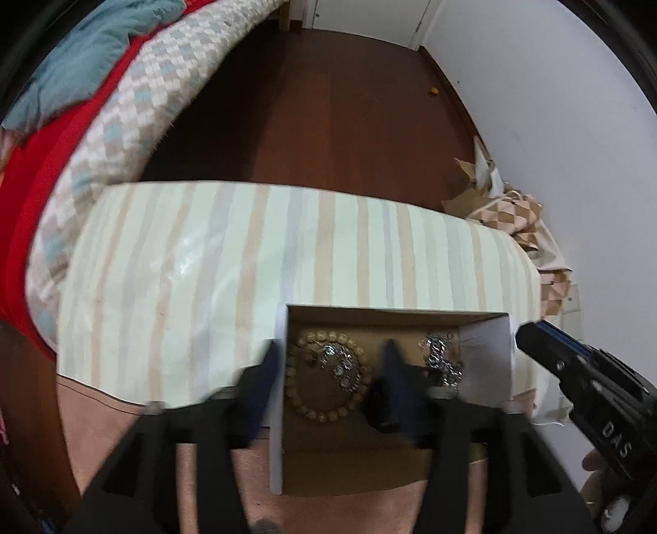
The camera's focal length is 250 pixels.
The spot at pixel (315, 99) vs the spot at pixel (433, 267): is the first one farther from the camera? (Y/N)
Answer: Y.
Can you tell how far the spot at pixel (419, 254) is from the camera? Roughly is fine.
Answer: 24 cm.
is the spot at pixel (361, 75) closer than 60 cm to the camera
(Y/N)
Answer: N.
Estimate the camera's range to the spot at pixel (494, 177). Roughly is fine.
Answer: 64 cm.
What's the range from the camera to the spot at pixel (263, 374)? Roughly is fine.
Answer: 9 cm.
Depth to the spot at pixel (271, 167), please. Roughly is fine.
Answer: 77 cm.
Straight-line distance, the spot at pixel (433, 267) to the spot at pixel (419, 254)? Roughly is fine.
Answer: 2 cm.
